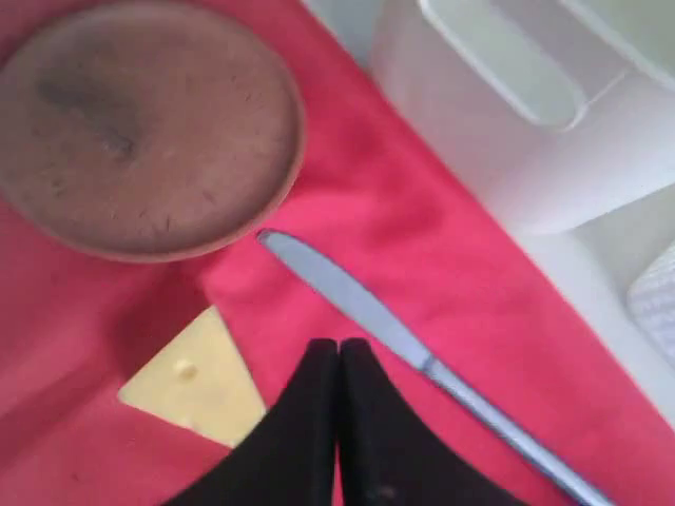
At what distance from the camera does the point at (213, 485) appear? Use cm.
6.4 cm.
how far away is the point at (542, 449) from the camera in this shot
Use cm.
23.6 cm.
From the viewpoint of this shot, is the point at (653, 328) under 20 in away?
Yes.
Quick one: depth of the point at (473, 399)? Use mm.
240 mm.
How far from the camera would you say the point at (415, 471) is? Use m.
0.068 m.
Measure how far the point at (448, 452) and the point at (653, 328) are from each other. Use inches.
9.4 in.
